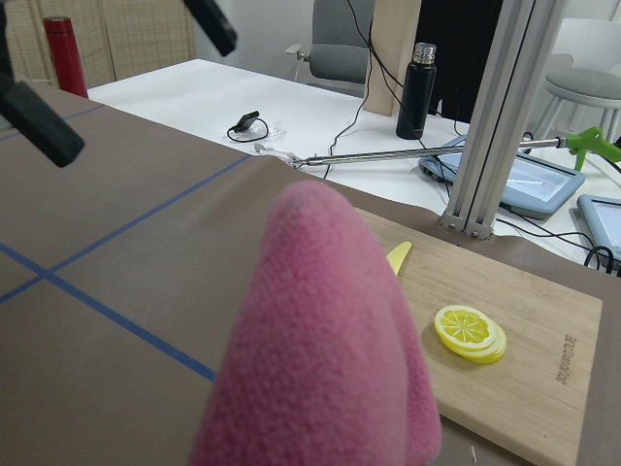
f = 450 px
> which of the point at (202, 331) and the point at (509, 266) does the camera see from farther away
the point at (509, 266)
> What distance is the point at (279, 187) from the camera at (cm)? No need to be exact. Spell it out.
seventy-three centimetres
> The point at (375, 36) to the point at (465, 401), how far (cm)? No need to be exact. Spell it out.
one hundred six centimetres
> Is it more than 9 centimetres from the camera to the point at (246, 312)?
yep
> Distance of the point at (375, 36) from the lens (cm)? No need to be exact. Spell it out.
one hundred twenty-one centimetres
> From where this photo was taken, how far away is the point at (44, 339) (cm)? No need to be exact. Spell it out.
forty-six centimetres
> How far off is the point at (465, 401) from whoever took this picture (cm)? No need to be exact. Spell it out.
forty centimetres
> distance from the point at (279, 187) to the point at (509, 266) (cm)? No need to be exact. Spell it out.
thirty-six centimetres
